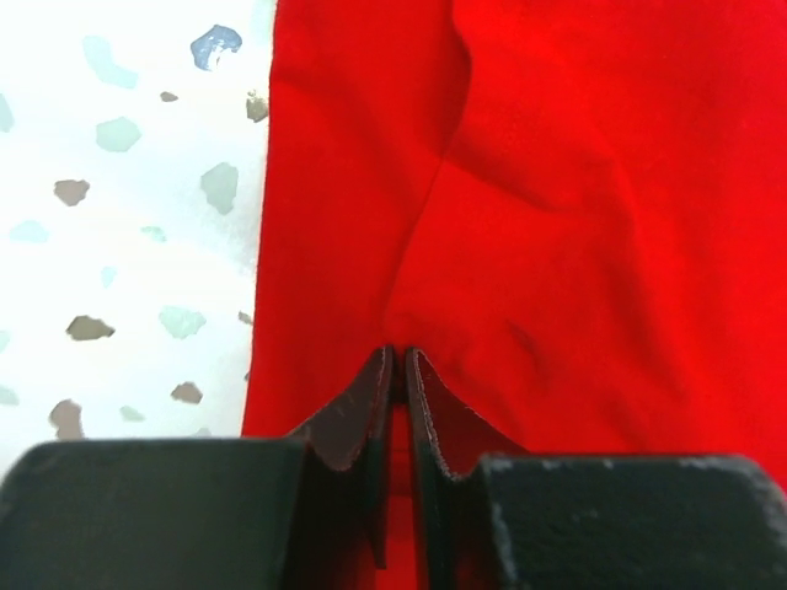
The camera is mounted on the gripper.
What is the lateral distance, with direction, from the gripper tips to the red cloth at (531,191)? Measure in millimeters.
I'd say 38 millimeters to the right.
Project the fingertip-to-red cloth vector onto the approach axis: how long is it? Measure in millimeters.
30 millimeters forward.
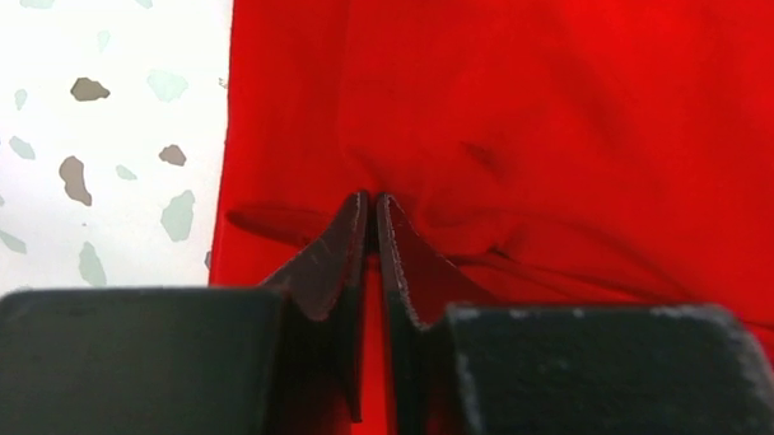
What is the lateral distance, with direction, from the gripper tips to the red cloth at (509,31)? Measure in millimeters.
I'd say 38 millimeters to the right.
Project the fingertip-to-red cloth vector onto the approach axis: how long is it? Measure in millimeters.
32 millimeters forward.
